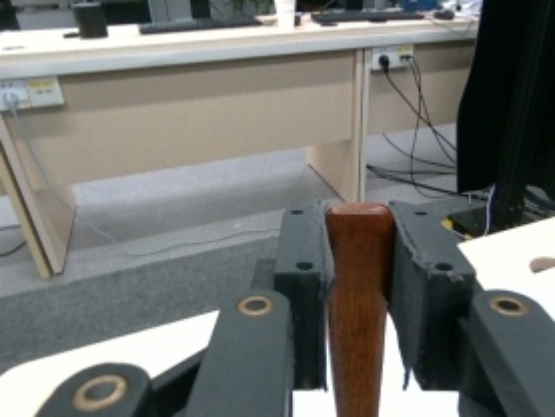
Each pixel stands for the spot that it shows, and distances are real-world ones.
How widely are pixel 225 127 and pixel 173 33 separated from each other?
36.7 centimetres

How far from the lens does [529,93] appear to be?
1.341 m

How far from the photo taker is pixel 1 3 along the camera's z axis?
4.045 metres

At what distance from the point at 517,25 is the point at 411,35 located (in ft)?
1.211

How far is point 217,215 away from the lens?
1.940m

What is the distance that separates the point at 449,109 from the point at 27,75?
151.1 cm

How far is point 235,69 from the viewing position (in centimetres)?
146.0

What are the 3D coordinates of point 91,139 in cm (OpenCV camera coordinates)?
(-58.8, -22.0, 144.1)

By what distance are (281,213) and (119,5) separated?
3201 mm

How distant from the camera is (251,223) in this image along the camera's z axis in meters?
1.863

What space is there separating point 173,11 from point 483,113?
3475mm

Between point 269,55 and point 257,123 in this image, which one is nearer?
point 269,55

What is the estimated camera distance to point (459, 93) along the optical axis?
174.7 centimetres

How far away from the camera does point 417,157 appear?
7.522 feet

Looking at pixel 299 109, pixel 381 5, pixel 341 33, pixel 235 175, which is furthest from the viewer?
pixel 235 175

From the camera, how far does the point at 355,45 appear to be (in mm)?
1516

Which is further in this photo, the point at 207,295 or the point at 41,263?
the point at 41,263

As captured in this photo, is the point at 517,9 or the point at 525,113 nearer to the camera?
the point at 517,9

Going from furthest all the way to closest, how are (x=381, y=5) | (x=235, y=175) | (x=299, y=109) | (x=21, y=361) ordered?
(x=235, y=175) > (x=381, y=5) > (x=299, y=109) > (x=21, y=361)

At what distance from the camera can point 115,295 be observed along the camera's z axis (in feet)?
4.898

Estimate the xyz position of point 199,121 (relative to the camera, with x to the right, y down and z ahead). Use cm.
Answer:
(-26.2, -29.8, 151.4)

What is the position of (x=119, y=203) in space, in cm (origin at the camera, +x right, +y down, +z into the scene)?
(-72.7, -2.4, 209.4)

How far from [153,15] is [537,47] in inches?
144.23
